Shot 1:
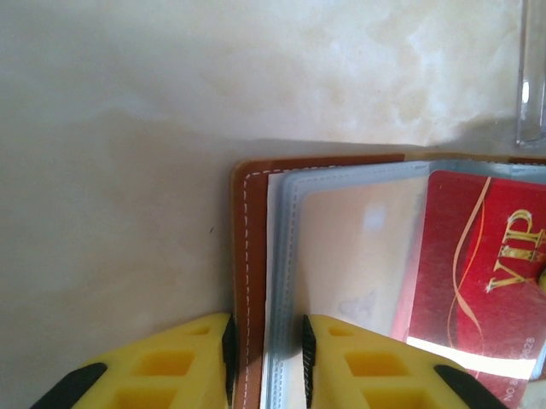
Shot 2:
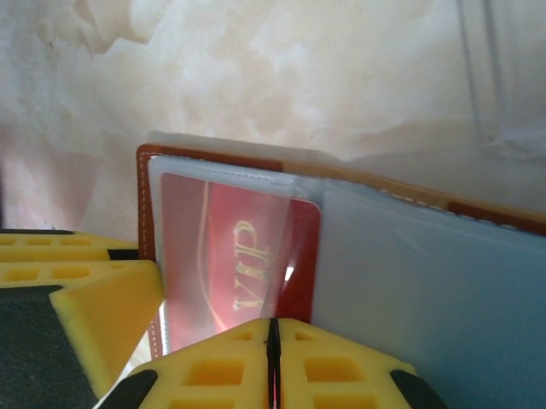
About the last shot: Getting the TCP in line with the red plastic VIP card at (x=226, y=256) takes 15 mm to the left and 16 mm up.
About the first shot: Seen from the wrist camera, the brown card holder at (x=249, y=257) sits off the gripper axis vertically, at 24 mm up.
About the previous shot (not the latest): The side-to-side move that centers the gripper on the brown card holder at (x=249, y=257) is 5 mm to the left.
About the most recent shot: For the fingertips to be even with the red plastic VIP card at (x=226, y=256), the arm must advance 16 mm.
